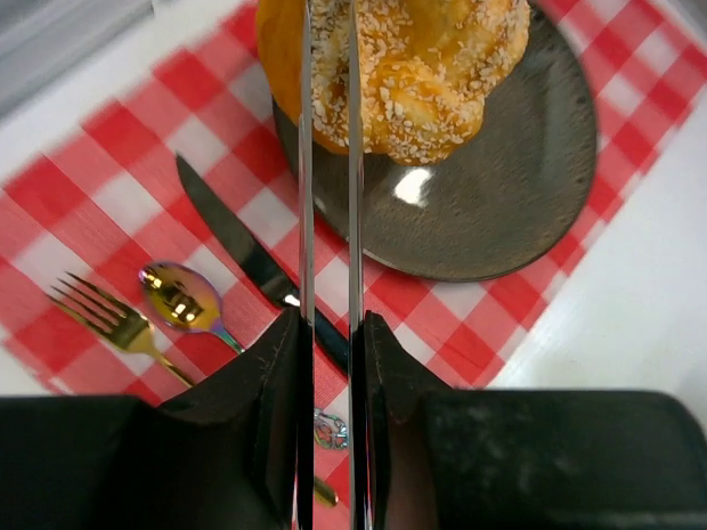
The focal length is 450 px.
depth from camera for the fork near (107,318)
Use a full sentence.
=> The estimated depth of the fork near (107,318) from the camera is 10.3 inches.
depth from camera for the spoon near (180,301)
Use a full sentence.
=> The estimated depth of the spoon near (180,301) from the camera is 10.3 inches.
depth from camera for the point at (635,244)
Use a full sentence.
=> The estimated depth of the point at (635,244) from the camera is 14.2 inches.
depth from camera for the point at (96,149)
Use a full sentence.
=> The estimated depth of the point at (96,149) from the camera is 10.6 inches.
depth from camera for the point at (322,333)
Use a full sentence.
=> The estimated depth of the point at (322,333) from the camera is 11.4 inches.
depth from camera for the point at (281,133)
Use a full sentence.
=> The estimated depth of the point at (281,133) from the camera is 11.3 inches.
